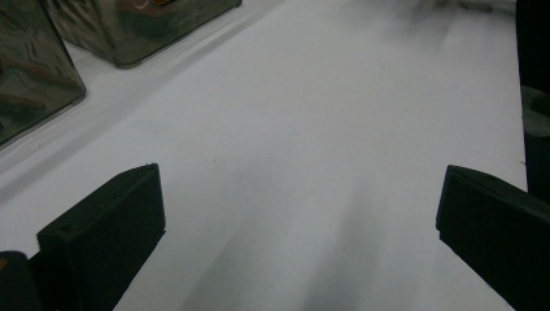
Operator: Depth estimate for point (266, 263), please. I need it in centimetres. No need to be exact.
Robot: 13 centimetres, roughly.
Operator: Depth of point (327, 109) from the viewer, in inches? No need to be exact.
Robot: Around 8 inches.
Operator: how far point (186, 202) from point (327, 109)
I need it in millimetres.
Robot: ~113 millimetres
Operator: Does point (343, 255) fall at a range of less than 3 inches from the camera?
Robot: no
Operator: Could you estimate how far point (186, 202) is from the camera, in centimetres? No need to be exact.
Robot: Its depth is about 14 centimetres.
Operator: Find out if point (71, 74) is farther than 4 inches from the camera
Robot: yes
